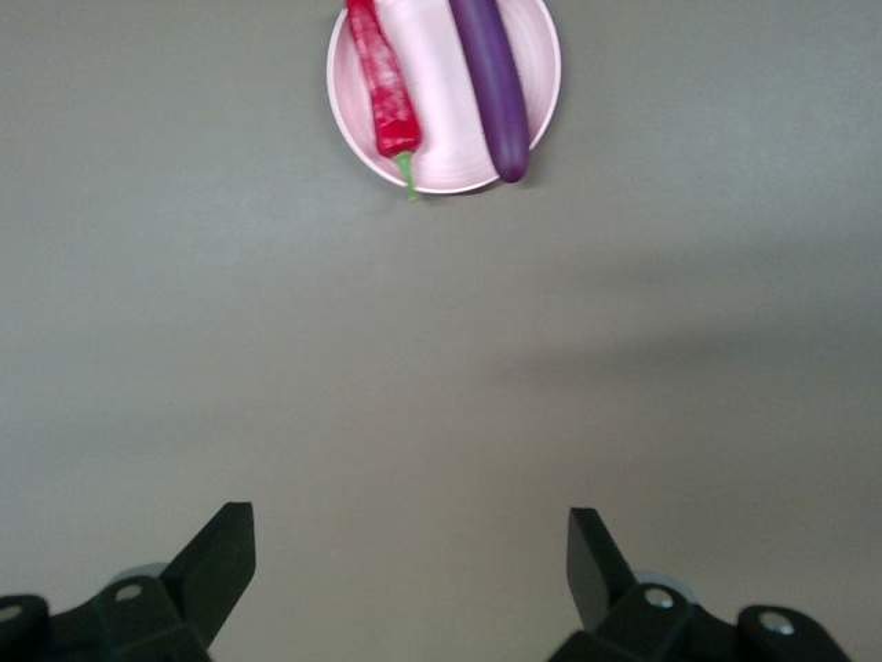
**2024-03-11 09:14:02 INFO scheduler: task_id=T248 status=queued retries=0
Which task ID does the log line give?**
T248

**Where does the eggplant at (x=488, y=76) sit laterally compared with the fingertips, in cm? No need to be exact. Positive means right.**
+4

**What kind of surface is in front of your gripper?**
A plain grey surface

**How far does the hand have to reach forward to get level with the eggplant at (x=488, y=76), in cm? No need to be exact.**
28

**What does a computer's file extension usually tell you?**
It usually indicates what type of file it is.

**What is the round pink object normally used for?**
Serving or holding food

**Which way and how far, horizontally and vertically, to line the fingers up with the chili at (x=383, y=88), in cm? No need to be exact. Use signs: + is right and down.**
(-4, -24)

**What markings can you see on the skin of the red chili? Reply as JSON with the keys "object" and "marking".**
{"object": "red chili", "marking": "pale whitish patches"}

